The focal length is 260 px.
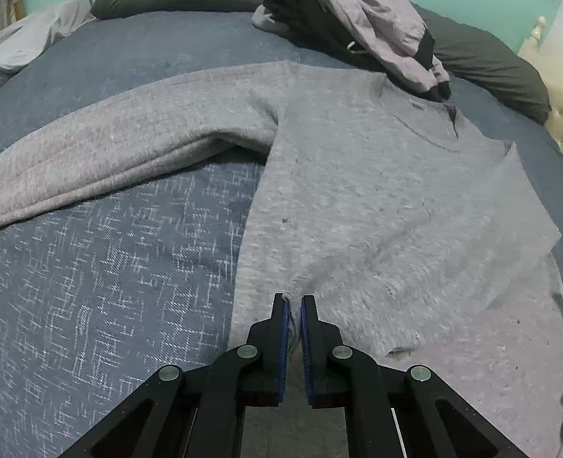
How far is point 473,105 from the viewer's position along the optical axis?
1.573 feet

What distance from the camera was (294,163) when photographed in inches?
7.34

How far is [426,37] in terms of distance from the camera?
36.1 centimetres

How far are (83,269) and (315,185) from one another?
19.0 centimetres

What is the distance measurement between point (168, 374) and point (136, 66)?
0.43 metres

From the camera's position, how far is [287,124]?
20.1 cm

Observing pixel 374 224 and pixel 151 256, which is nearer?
pixel 151 256

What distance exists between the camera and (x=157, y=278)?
152 mm

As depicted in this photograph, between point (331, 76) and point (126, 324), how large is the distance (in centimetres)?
36.4

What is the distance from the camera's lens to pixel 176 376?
63 millimetres

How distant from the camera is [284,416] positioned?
0.394 feet

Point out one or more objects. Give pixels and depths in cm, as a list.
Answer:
- grey knit sweater (374, 182): 22.0 cm
- blue bedspread (97, 282): 14.0 cm

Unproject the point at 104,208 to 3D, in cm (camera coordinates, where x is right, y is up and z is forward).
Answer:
(-14.0, 1.6, 16.6)

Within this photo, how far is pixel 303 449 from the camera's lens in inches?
4.29

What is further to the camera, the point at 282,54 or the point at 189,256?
the point at 282,54

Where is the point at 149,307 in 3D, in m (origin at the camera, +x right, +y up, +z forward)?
(-0.085, -0.049, 0.142)

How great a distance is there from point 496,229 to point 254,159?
27.8 cm

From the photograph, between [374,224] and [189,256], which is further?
[374,224]
